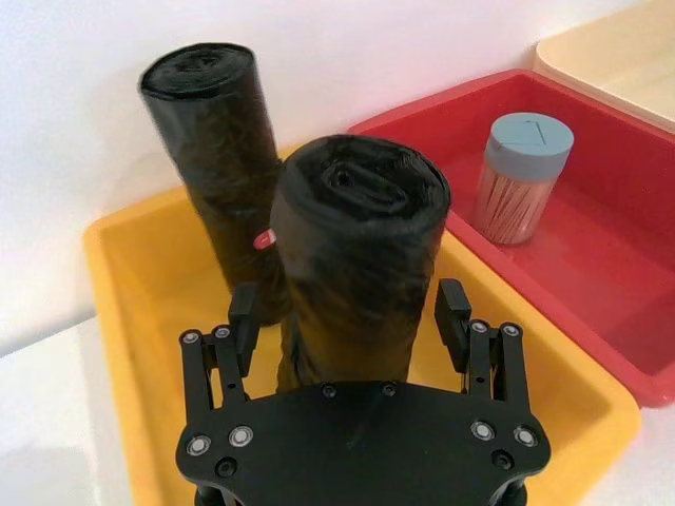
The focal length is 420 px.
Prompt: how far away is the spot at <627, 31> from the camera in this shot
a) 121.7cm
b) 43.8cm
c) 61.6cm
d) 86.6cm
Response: b) 43.8cm

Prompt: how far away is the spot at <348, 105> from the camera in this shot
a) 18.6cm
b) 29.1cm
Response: b) 29.1cm

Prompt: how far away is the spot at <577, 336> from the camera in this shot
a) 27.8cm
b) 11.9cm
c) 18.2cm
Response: c) 18.2cm

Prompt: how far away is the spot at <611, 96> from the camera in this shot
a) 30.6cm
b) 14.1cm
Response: a) 30.6cm

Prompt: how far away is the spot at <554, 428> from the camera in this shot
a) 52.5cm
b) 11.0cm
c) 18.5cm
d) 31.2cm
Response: c) 18.5cm

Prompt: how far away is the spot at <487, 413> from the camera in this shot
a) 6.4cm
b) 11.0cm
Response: b) 11.0cm

